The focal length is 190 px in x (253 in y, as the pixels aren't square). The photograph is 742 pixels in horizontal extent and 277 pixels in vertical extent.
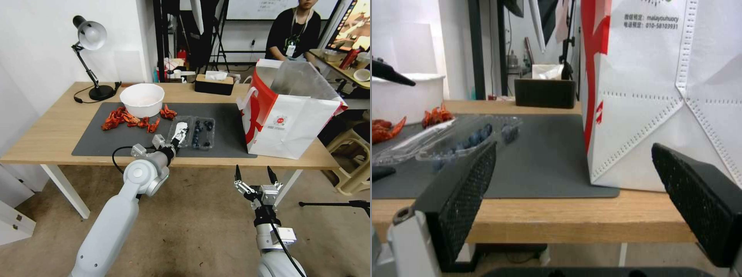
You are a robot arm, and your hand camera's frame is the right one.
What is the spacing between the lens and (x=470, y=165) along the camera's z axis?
9.1cm

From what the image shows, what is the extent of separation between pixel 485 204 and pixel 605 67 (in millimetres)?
181

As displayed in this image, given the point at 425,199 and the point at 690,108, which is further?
the point at 690,108

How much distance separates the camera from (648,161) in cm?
22.1

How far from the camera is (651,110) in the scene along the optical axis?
0.20 m

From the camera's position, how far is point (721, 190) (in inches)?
3.02

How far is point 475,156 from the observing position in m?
0.10

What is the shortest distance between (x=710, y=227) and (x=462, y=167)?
0.11 meters

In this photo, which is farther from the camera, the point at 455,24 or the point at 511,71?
the point at 511,71

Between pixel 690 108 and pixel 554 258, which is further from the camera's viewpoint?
pixel 554 258

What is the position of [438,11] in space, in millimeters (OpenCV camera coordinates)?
(-480, -391, 755)

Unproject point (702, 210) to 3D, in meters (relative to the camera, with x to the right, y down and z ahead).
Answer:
(0.063, 0.023, 0.080)

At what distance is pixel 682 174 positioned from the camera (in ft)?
0.31

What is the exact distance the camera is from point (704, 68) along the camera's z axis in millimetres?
181

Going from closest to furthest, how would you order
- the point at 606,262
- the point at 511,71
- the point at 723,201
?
the point at 723,201 < the point at 606,262 < the point at 511,71

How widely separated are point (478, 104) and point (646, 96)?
0.68m

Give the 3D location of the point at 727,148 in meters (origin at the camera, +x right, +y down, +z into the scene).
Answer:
(0.172, 0.007, 0.189)

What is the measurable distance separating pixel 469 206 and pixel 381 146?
41.2cm

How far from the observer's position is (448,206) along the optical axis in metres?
0.07

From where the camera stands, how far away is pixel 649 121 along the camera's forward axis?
0.20 metres

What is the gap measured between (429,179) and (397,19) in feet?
2.62

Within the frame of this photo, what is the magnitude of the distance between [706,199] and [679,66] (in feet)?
0.46

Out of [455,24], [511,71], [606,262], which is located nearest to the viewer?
[455,24]
